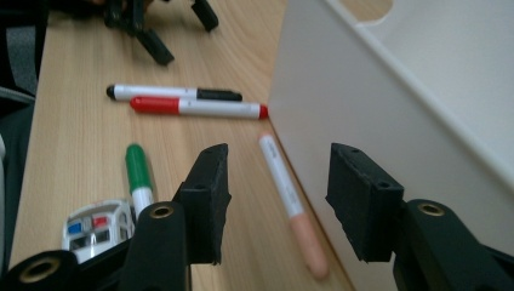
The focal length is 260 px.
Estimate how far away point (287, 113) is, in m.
0.225
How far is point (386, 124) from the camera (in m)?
0.118
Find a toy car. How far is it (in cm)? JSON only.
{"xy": [98, 226], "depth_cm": 15.7}
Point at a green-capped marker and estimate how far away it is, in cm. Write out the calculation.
Pixel: (140, 183)
Opposite edges: (129, 182), (148, 178)
Apparent span = sqrt((148 - 129)^2 + (182 - 178)^2) = 19 px
True span ≈ 1.4 cm
Depth = focal length * true span / apparent span = 260 * 1.4 / 19 = 19.2 cm
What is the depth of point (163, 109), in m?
0.257
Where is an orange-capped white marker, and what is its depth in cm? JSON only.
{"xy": [313, 252], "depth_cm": 19.8}
